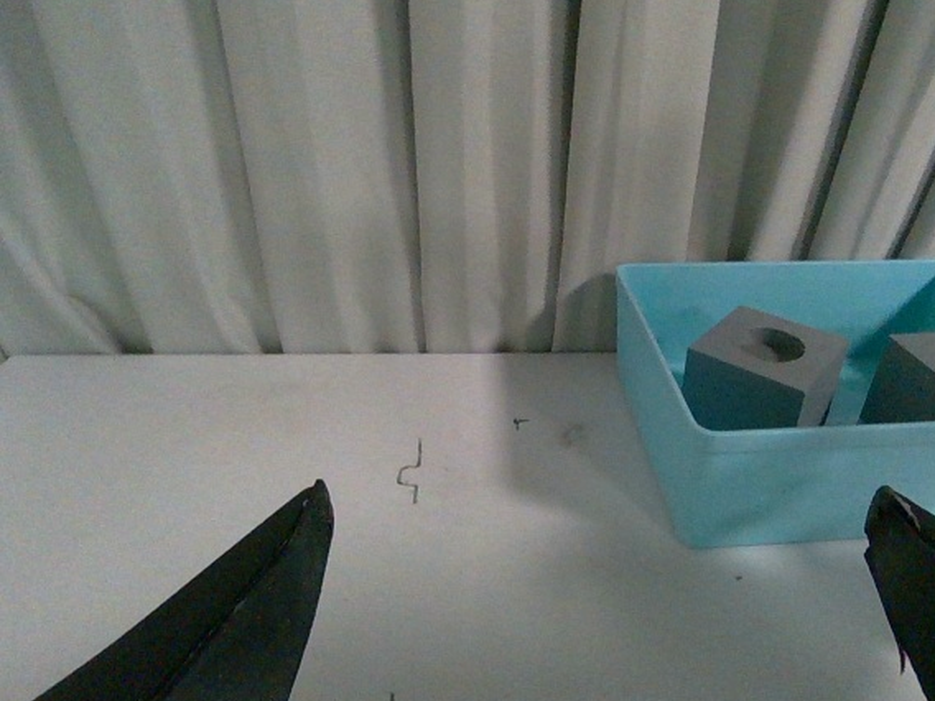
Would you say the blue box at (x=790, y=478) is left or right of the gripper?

Right

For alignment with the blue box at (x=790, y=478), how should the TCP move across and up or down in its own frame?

Right: 15 cm / down: 19 cm

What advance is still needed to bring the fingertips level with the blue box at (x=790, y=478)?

22 cm

